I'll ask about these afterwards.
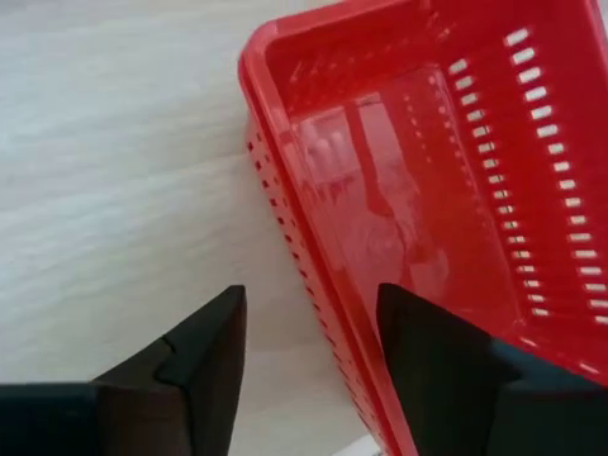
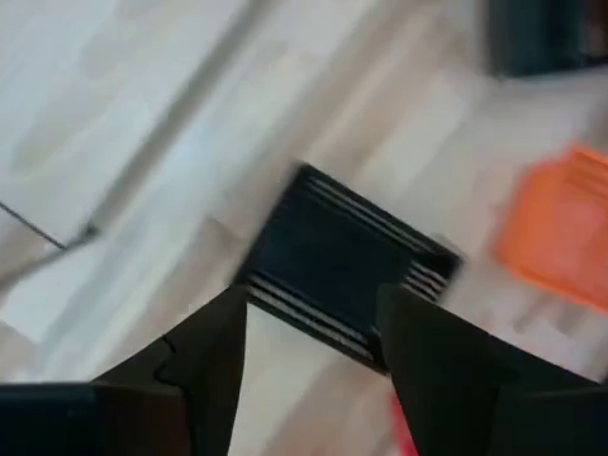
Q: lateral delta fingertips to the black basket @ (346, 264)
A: right: 4.9 centimetres
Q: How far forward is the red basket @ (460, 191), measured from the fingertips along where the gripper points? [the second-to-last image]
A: 9.7 centimetres
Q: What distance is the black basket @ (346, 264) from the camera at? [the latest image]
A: 33.5 centimetres
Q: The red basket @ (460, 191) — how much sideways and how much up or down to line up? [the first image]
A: right: 8.0 centimetres / up: 0.7 centimetres
